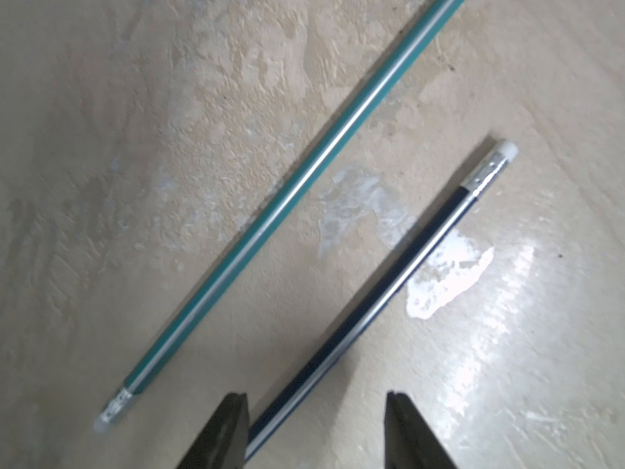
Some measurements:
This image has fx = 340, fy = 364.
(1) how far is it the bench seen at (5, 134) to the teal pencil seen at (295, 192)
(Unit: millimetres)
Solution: 96
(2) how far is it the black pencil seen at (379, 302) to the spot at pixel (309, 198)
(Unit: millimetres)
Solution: 38
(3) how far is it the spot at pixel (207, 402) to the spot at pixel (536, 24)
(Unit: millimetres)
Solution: 154
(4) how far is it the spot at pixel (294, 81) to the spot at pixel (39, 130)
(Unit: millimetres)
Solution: 84
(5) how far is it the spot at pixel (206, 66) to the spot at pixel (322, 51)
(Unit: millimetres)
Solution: 37
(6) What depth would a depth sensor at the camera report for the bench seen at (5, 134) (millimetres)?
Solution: 112
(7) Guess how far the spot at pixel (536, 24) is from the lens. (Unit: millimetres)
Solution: 100
